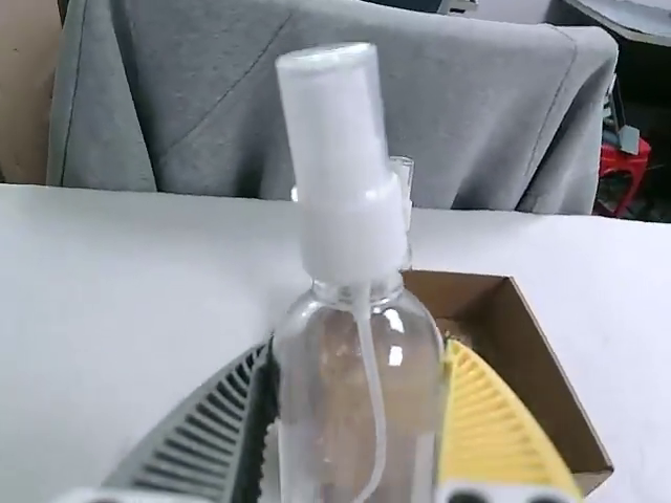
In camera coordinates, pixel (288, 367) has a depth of 11.1 centimeters.
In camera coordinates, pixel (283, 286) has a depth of 42.7 centimeters.
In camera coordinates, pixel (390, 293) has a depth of 10.3 centimeters.
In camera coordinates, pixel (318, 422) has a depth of 11.0 centimeters.
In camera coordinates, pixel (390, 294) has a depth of 10.3 centimeters.
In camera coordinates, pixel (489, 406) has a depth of 9.6 centimeters.
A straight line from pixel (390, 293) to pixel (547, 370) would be 28.9 centimeters long.
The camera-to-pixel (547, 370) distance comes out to 34.4 centimeters.
